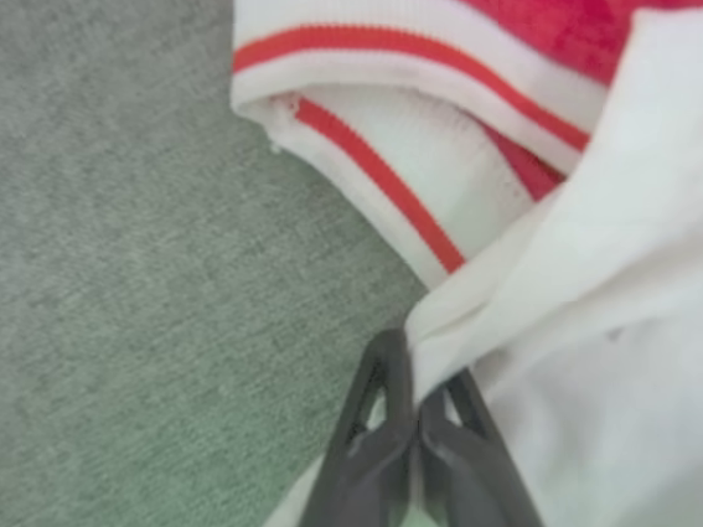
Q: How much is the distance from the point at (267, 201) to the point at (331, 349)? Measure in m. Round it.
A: roughly 0.03 m
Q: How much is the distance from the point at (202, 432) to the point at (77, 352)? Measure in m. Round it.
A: roughly 0.03 m
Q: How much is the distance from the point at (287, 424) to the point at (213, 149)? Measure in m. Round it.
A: roughly 0.05 m
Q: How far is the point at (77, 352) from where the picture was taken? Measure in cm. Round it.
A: roughly 12 cm
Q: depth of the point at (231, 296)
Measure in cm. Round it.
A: roughly 11 cm
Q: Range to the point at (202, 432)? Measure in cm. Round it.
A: roughly 11 cm
